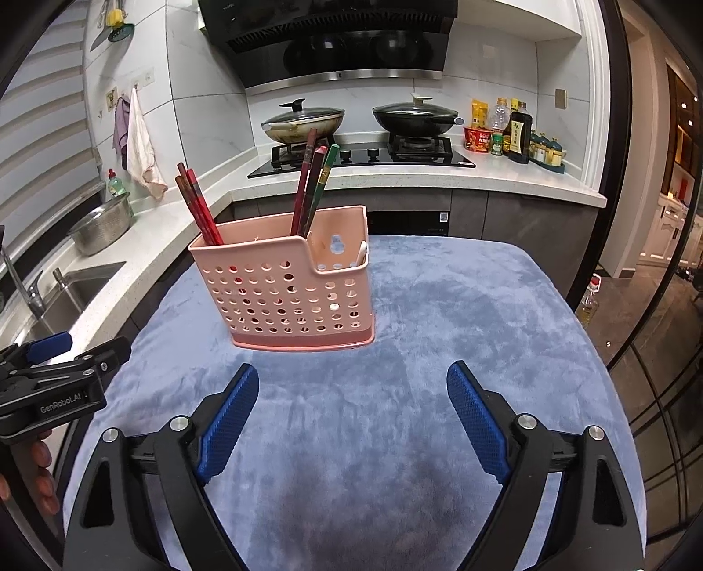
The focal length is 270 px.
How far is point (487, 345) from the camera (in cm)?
28.1
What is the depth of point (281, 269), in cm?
24.6
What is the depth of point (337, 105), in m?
1.03
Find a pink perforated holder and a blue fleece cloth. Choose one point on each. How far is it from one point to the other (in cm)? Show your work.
Pink perforated holder: at (284, 292), depth ≈ 26.3 cm
Blue fleece cloth: at (352, 468), depth ≈ 20.1 cm
Difference in the image plane ≈ 16.7 cm
Depth difference = 26.3 − 20.1 = 6.2 cm
Straight-line distance = √(difference in the image plane² + depth difference²) = √(16.7² + 6.2²) = 17.8 cm
